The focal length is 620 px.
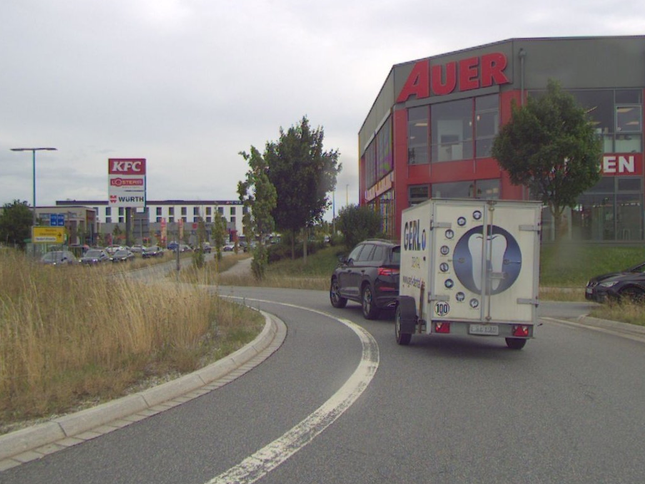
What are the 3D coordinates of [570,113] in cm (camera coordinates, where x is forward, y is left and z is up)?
(2726, -1058, 529)

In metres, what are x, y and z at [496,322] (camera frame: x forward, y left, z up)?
(8.07, -2.20, -0.99)

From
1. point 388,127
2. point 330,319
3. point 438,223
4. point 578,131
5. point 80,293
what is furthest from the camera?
point 388,127

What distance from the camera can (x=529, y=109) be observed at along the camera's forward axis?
27.4 metres

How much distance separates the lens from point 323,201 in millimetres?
35046

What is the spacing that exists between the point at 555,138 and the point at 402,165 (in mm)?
12494

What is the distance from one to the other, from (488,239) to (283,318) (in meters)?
5.07

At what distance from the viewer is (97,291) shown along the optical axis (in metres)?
10.5

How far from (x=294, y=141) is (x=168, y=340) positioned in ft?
91.7

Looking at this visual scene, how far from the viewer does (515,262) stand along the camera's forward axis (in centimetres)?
811

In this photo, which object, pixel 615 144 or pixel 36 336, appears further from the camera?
pixel 615 144

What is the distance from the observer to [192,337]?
8.48 meters

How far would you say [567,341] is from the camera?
989 centimetres

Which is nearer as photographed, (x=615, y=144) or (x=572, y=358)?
(x=572, y=358)

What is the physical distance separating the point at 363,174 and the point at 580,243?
25.5m

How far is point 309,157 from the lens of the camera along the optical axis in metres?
34.6

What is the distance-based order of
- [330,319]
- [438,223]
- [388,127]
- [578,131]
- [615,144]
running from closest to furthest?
[438,223], [330,319], [578,131], [615,144], [388,127]

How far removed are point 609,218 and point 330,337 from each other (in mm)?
30961

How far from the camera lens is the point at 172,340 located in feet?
26.2

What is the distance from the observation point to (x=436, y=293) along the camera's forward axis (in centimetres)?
810

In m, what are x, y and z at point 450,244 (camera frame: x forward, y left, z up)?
(8.10, -1.65, -0.03)

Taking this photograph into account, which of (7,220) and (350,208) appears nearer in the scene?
(350,208)

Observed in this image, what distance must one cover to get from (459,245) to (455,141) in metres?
30.5
